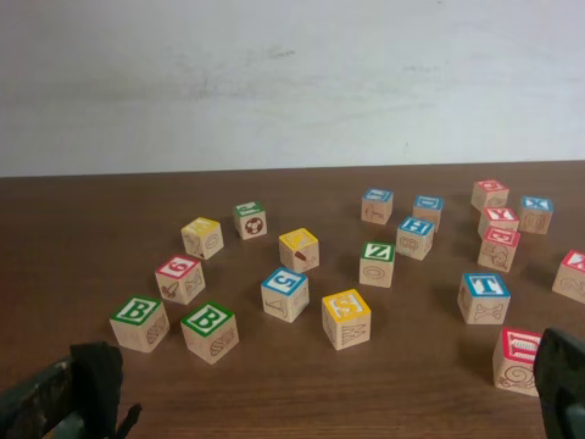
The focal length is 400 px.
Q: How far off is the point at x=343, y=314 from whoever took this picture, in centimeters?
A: 30.0 centimeters
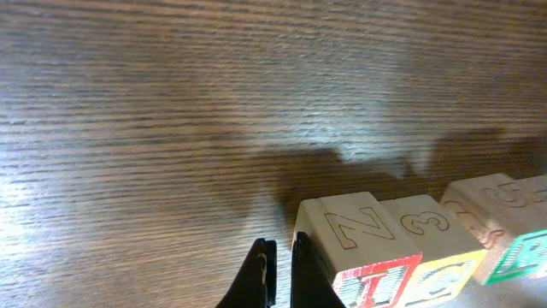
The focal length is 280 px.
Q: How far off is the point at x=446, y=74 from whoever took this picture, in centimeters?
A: 8.9 centimeters
